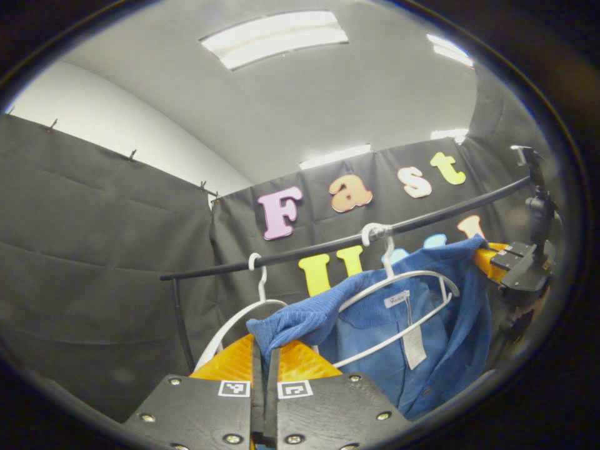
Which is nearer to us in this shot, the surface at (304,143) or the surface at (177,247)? the surface at (177,247)
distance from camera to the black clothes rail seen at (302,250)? 32 cm
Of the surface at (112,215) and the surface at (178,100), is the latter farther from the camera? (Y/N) Y
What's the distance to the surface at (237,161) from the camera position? 262 cm
